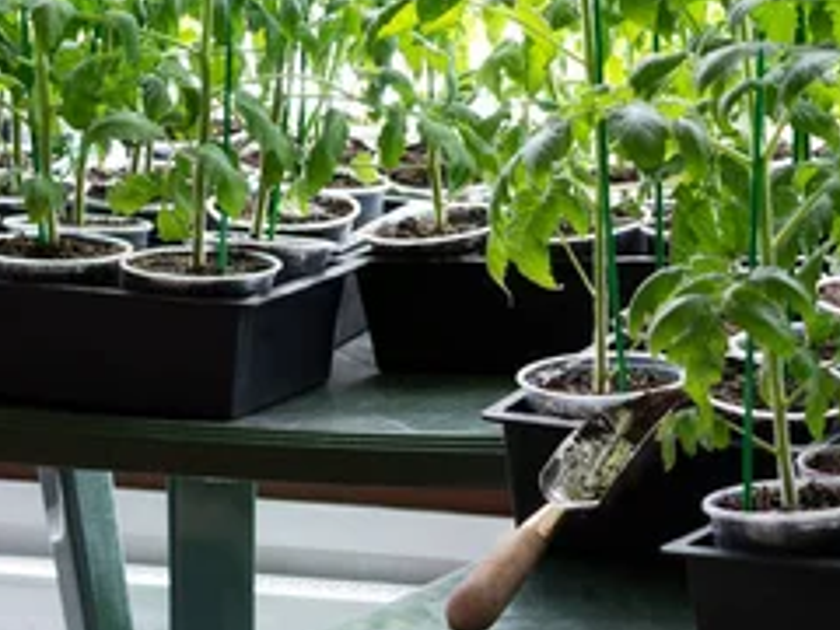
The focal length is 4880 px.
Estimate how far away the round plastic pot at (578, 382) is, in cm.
343.3
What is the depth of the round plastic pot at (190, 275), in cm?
364.0
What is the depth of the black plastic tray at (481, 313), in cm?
376.8
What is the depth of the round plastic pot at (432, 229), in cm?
375.7
